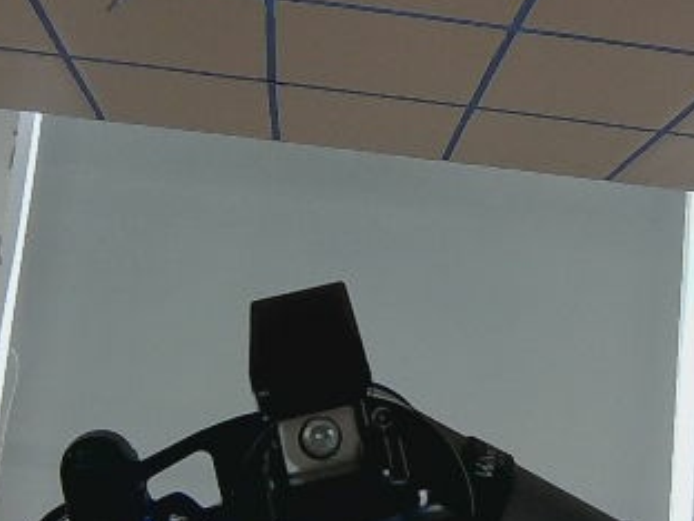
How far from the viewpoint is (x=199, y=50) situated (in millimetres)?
1153

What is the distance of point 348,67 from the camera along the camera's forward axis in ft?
3.81

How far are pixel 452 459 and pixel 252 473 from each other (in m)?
0.07

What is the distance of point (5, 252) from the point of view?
255.4cm

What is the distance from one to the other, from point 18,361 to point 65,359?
11.0cm

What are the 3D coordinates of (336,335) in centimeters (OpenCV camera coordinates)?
(-0.3, 2.0, 27.9)

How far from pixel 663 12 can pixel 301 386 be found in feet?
2.54

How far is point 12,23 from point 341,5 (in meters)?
0.38

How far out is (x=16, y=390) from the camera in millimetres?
2514

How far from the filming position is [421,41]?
1070 millimetres

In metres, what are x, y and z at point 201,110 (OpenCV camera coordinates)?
(-0.188, -0.194, 1.364)

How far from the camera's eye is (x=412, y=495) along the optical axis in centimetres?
29.4

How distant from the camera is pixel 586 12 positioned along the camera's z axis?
37.73 inches

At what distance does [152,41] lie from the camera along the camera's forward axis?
3.757ft

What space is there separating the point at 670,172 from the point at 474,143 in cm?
28.6

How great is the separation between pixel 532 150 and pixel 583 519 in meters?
0.99

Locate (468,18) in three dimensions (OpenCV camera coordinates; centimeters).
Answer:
(11.7, -23.3, 100.3)

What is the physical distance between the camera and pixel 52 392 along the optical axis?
2.52m
